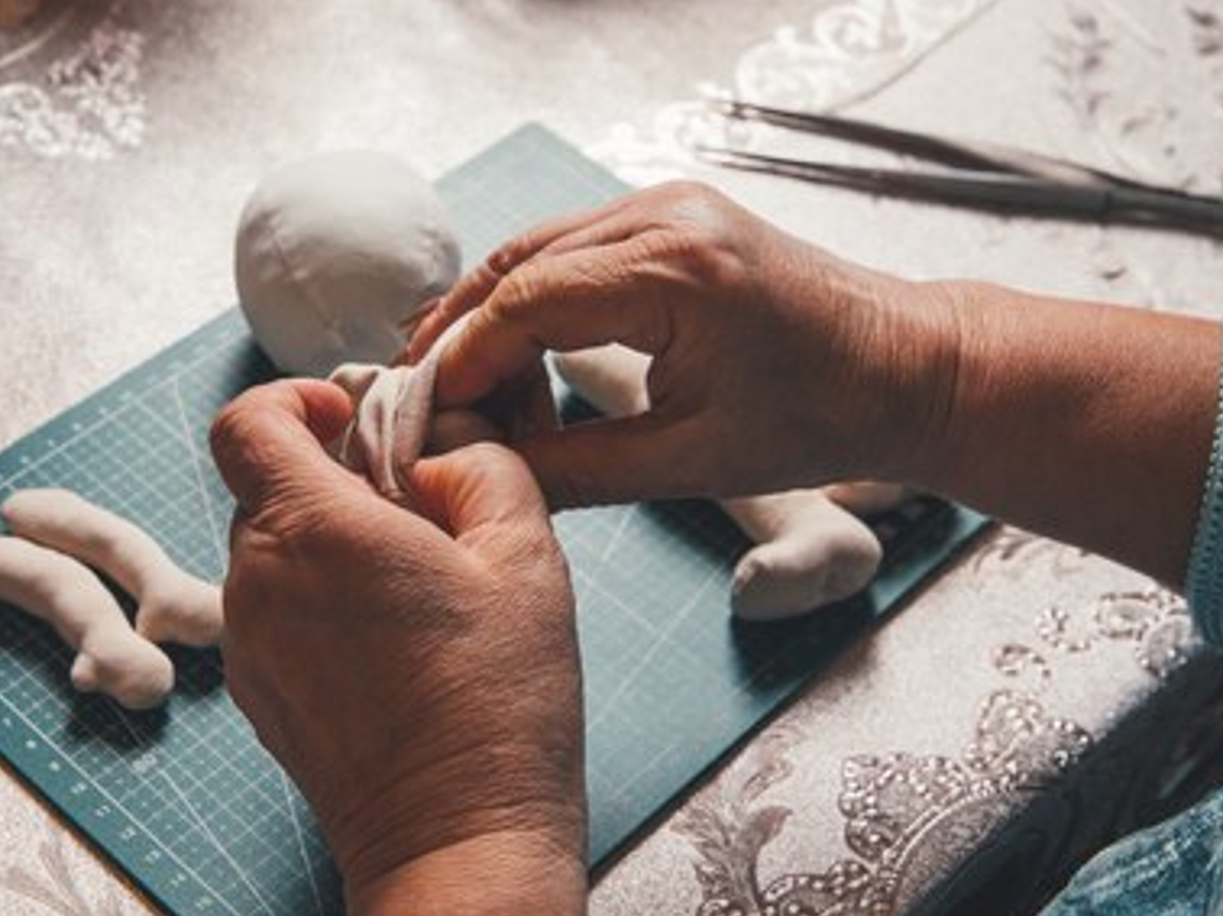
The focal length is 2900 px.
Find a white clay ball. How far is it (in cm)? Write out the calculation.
Location: (341, 260)
Endpoints: (257, 341), (422, 176)
Span in pixels = sqrt((422 - 257)^2 + (341 - 176)^2) = 233 px
True span ≈ 5.9 cm
Depth = focal length * true span / span in pixels = 2900 * 5.9 / 233 = 73.4 cm
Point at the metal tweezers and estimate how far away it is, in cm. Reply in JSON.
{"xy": [985, 189], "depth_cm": 82.5}
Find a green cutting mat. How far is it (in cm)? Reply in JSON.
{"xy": [208, 749], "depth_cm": 68.6}
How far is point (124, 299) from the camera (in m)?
0.780
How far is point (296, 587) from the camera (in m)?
0.622
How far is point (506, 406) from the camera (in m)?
0.686
